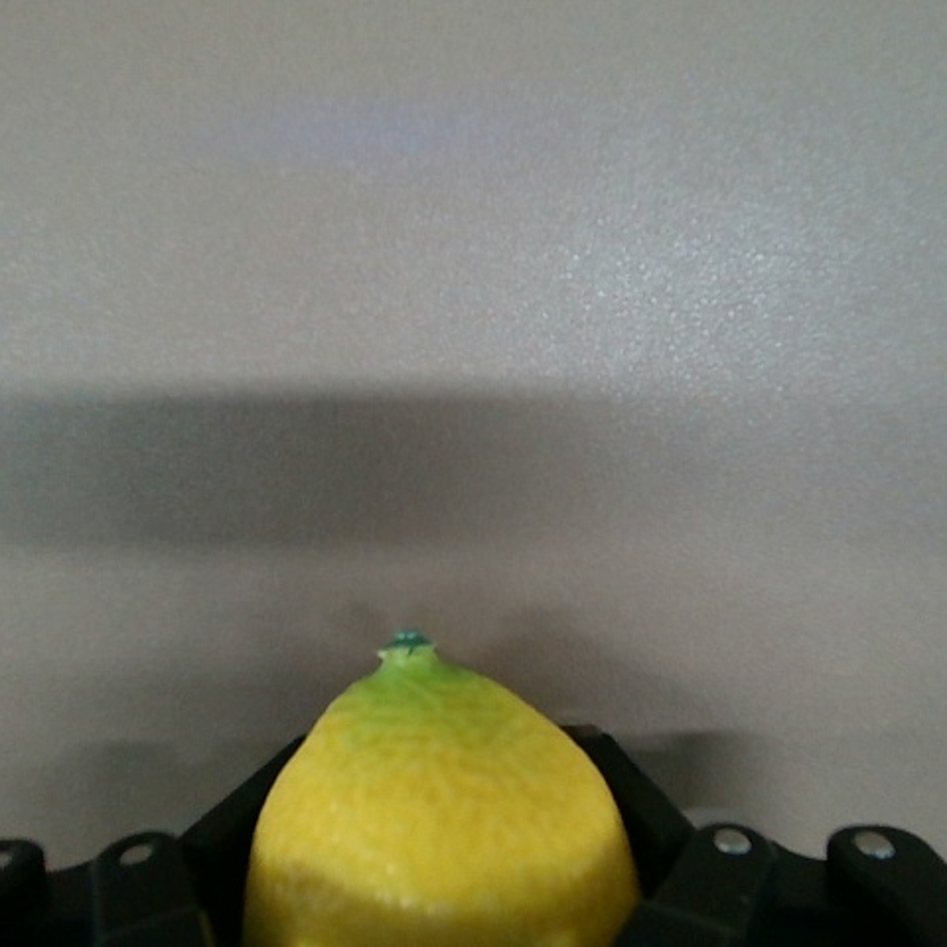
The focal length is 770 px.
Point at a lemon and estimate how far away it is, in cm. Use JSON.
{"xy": [435, 817], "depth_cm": 10.1}
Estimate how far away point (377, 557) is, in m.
0.144
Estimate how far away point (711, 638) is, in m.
0.147
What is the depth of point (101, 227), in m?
0.136
